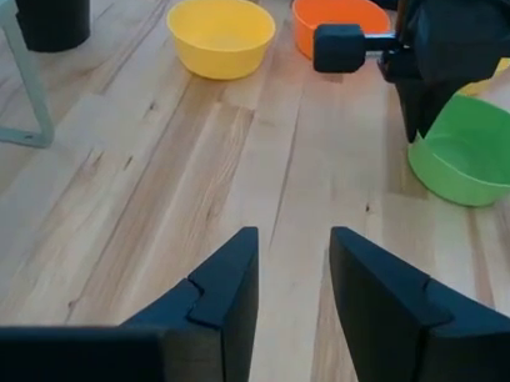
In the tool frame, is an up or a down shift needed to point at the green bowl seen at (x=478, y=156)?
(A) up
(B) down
(B)
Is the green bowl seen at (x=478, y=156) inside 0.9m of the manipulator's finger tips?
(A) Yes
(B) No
(A)
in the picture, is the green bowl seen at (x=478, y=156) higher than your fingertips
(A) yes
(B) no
(A)
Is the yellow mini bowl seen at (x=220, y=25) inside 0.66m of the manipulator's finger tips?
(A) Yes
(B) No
(A)
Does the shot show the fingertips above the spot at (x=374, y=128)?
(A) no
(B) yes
(A)
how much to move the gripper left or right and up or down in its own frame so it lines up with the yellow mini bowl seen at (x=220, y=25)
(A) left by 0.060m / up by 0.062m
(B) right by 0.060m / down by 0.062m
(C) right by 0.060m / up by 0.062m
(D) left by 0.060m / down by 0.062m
(A)
